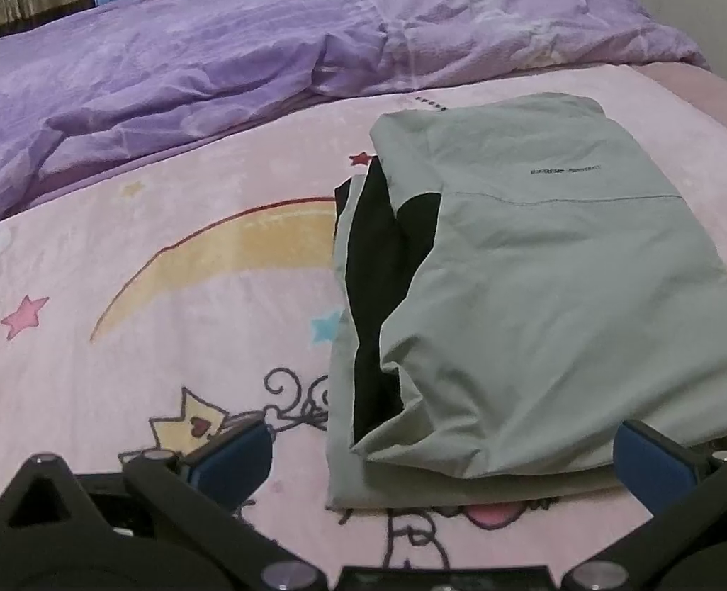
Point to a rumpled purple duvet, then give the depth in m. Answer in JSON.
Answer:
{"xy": [188, 68], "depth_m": 0.634}

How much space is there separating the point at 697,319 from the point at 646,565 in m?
0.26

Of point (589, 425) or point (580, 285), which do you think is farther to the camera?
point (580, 285)

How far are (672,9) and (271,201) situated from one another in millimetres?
1420

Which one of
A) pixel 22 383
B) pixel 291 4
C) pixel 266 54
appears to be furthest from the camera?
pixel 291 4

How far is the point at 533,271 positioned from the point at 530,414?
9.7 centimetres

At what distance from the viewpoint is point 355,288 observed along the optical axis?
0.32 meters

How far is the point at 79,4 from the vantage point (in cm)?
183.1

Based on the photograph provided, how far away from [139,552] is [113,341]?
0.34 meters

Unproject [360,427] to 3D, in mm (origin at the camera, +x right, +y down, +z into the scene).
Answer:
(-2, 64, 253)

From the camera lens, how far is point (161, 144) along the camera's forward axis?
1.920ft

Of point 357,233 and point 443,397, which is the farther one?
point 357,233

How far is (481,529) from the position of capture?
23.7 cm

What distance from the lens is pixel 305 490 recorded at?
0.26m

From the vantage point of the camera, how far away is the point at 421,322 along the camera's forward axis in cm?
27.1

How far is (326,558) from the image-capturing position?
0.23 m

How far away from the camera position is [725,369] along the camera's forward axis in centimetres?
23.6

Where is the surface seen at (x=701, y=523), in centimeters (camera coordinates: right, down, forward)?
(4.9, 3.4, 6.2)

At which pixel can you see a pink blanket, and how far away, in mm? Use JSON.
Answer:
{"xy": [47, 401], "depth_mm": 316}
